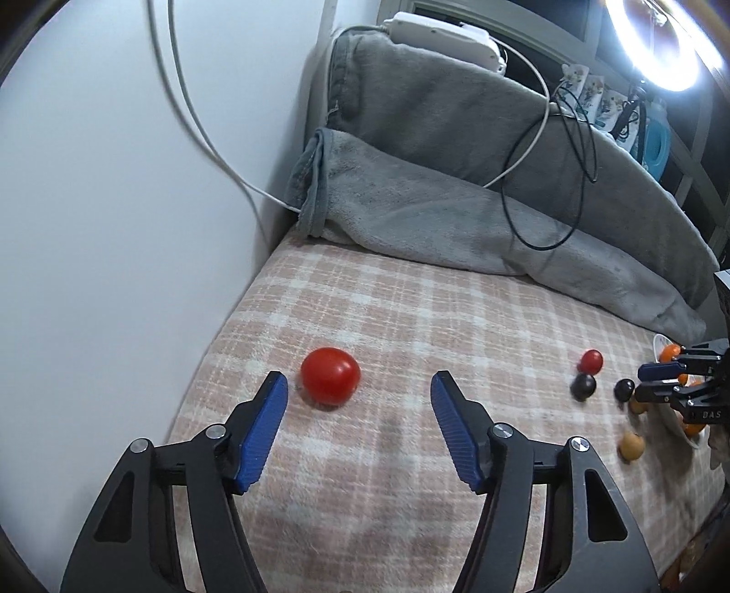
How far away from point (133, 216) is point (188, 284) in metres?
0.062

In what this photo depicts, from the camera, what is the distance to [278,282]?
0.215 m

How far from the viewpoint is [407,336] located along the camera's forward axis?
0.198 metres

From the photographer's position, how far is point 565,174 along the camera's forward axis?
0.769 ft

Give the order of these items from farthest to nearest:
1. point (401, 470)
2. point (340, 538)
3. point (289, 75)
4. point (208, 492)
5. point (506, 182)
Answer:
point (506, 182) > point (289, 75) > point (401, 470) > point (340, 538) > point (208, 492)

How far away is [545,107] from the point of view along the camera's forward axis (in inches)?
7.49

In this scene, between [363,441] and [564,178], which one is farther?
[564,178]

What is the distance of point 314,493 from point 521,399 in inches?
6.06

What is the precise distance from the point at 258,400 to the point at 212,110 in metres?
0.145

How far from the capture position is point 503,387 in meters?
0.178

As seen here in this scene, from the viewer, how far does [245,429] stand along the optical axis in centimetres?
7.5

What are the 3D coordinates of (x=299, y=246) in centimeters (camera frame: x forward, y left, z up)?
(25.2, 5.5, 5.2)

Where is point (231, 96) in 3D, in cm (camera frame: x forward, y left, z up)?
(11.9, 7.5, 12.1)

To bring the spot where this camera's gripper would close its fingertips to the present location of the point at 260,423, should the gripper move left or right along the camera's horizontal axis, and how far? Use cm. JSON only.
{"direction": "left", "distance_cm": 3.2}

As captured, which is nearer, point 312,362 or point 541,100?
point 312,362

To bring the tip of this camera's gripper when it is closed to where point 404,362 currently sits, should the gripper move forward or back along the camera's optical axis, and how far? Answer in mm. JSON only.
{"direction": "forward", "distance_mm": 52}

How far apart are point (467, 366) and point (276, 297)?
0.489 ft

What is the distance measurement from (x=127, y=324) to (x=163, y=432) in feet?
0.244

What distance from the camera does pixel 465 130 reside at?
23.4 centimetres

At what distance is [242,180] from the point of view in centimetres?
17.1

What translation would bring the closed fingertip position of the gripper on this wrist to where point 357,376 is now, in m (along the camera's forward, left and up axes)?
(0.020, 0.001, -0.006)

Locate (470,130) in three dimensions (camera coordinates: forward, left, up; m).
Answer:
(0.232, -0.114, 0.177)

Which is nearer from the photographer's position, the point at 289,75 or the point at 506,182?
the point at 289,75

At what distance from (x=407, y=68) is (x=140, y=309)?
0.288 m

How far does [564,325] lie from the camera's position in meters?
0.241

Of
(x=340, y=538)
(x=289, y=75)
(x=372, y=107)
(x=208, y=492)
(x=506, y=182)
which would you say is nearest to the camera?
(x=208, y=492)

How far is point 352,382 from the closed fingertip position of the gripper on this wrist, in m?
0.019
